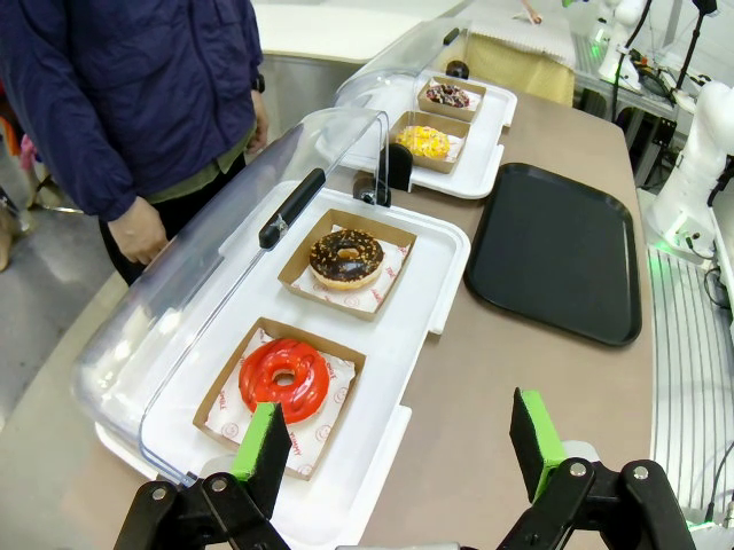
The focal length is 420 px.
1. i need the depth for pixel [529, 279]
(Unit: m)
0.546
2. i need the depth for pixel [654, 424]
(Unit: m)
0.540
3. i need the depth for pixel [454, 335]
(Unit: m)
0.483
